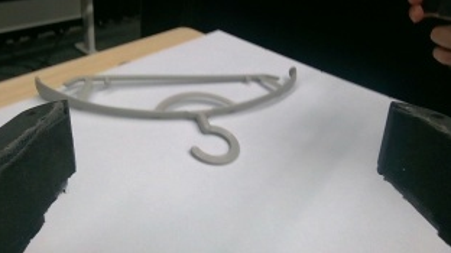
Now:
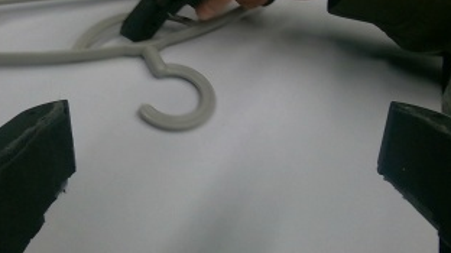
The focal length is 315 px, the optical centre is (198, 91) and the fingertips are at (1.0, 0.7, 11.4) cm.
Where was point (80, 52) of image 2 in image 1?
[158, 112]
